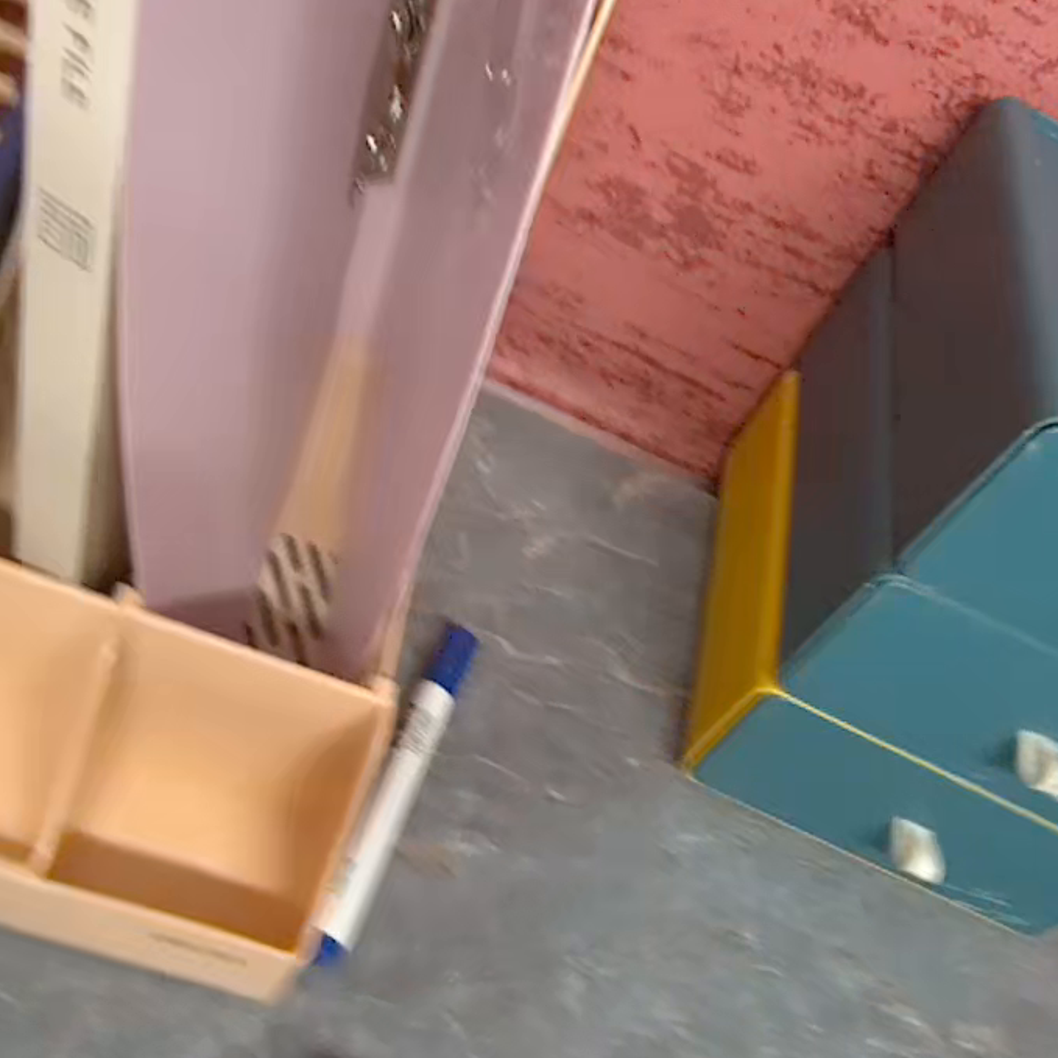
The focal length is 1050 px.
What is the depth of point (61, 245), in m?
0.222
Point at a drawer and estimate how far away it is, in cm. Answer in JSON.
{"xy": [916, 670], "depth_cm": 38.5}
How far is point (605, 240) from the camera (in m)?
0.532
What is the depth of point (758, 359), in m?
0.562
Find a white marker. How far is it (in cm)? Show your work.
Position in the image: (427, 703)
Edges: (325, 965), (459, 628)
Size in the image = √((459 - 325)² + (965 - 628)²) = 363 px
Physical size ≈ 14.1 cm
Distance = focal length · physical size / size in the image = 1050 · 14.1 / 363 = 40.8 cm
